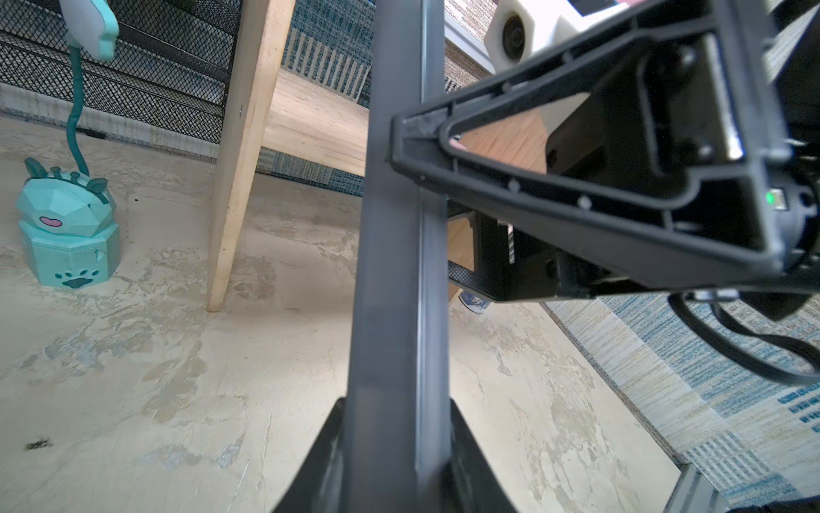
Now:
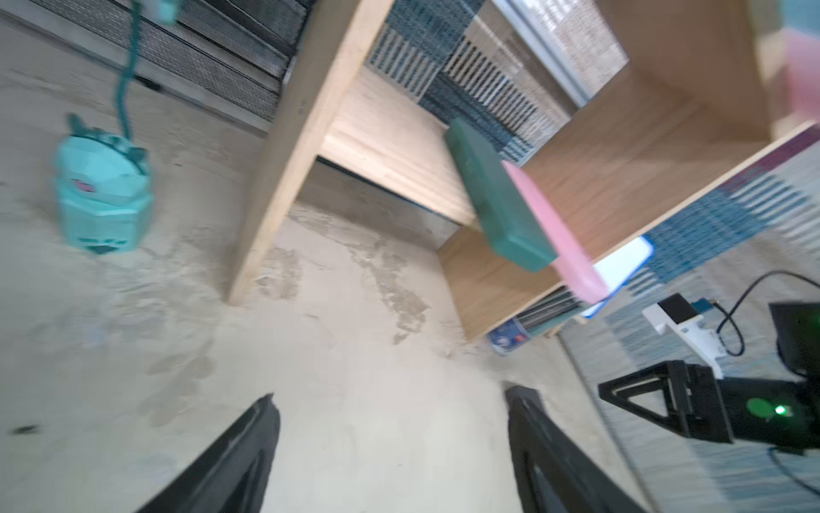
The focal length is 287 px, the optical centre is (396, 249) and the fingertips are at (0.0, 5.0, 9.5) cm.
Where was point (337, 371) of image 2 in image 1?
[324, 350]
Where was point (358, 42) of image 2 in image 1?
[273, 43]
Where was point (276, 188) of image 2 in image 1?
[232, 185]
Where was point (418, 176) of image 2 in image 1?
[354, 152]
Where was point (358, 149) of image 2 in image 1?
[296, 137]
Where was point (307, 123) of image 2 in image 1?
[246, 120]
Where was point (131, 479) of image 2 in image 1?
[147, 468]
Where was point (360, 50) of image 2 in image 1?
[277, 49]
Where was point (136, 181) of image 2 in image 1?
[101, 210]
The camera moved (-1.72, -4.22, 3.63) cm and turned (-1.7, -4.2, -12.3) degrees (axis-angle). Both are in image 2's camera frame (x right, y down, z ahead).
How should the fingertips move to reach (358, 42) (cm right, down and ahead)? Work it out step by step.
Same point in image 1: (273, 43)
Lens distortion: small, but non-square pixels can throw off triangulation
Estimated depth: about 15.2 cm
Right of the camera: about -2.0 cm
Down from the camera: about -10.3 cm
Offset = (right, down, depth) - fingertips = (-2.0, -10.3, 15.2) - (0.0, 5.0, 9.5) = (-2.0, -15.3, 5.7) cm
Between the fingers? no
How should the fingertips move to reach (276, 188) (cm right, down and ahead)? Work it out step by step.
Same point in image 1: (232, 185)
Lens distortion: small
Corrected for the turn = (232, 185) rotated by (1.7, 4.2, 12.3) degrees = (275, 148)
Parallax in y = 148 - 188 = -40 px
Pixels from centre = 148 - 249 = -101 px
Depth = (focal length * move down - pixels from centre * move ahead) / parallax = (287 * (-4.22) - (-101) * 3.63) / (-40) = (-1211.14 - (-366.63)) / (-40) = -844.51 / (-40) = 21.1 cm
Right of the camera: about -8.9 cm
Down from the camera: about -4.2 cm
Offset = (right, down, depth) - fingertips = (-8.9, -4.2, 21.1) - (0.0, 5.0, 9.5) = (-8.9, -9.2, 11.6) cm
Between the fingers? no
